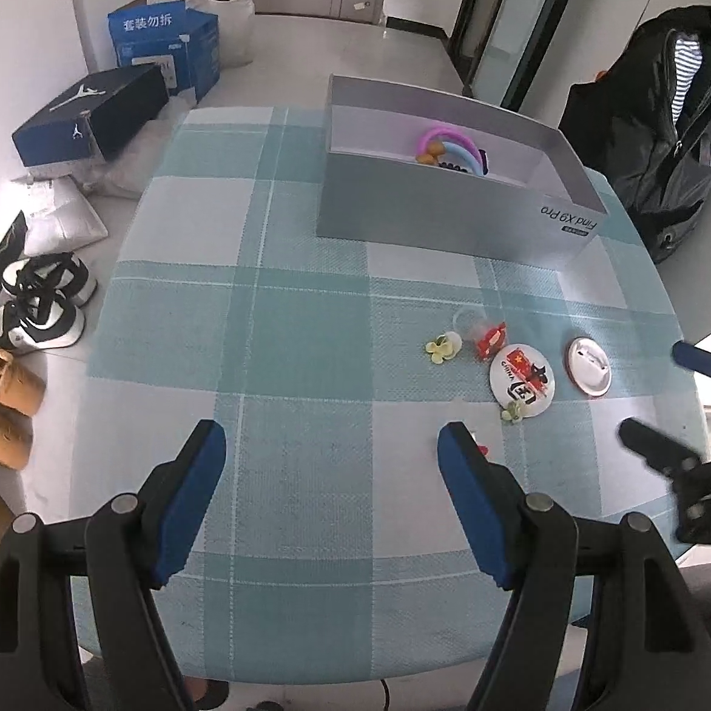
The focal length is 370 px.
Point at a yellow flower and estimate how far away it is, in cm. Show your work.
Position in the image: (443, 347)
Edges: (428, 356), (462, 339)
Span in the image = √((462 − 428)² + (356 − 339)²) = 38 px
Physical span ≈ 2.0 cm
Distance = focal length × physical span ÷ span in the image = 370 × 2.0 ÷ 38 = 19.5 cm
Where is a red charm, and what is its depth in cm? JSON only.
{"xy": [491, 341], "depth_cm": 17.7}
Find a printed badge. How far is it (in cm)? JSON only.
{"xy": [522, 378], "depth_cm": 18.3}
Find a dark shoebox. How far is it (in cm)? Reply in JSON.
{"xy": [94, 111], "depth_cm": 53.4}
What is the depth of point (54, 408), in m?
0.532
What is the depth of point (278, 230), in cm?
21.4
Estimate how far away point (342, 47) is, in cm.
133.1
